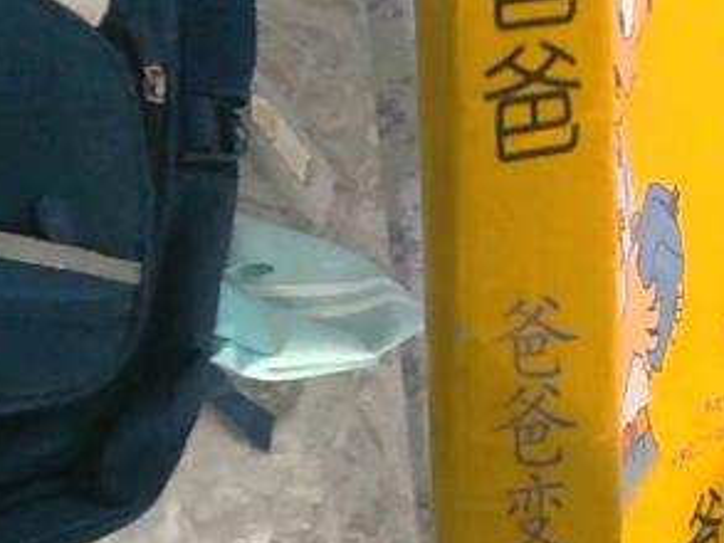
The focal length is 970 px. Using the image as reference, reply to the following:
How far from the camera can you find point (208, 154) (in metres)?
0.465

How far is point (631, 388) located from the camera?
0.129m

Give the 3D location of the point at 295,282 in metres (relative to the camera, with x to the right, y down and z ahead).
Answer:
(-0.035, 0.006, 0.538)

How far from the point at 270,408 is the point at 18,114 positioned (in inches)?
10.76

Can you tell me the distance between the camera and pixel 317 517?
2.036 ft

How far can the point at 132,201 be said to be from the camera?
16.07 inches

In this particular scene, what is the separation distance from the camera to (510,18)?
57mm

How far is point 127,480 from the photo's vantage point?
37.4 cm

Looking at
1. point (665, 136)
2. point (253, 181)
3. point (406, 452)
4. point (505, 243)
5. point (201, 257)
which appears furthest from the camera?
point (406, 452)

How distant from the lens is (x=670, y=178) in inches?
5.70

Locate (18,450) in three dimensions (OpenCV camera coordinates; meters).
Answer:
(-0.114, 0.060, 0.345)

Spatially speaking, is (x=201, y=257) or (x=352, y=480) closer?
(x=201, y=257)

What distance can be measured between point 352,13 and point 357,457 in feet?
1.126

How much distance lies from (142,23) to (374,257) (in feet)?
1.091

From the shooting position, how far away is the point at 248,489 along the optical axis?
56.1cm

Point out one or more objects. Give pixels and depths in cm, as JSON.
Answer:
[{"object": "bag", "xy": [297, 312], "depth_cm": 53.0}]

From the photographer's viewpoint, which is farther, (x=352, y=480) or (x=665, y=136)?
(x=352, y=480)

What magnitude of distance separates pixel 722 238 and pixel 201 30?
36.6 cm
